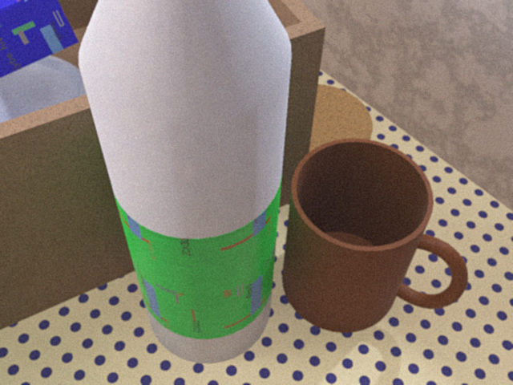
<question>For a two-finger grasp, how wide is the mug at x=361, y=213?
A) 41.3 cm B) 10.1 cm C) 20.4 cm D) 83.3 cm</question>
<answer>B) 10.1 cm</answer>
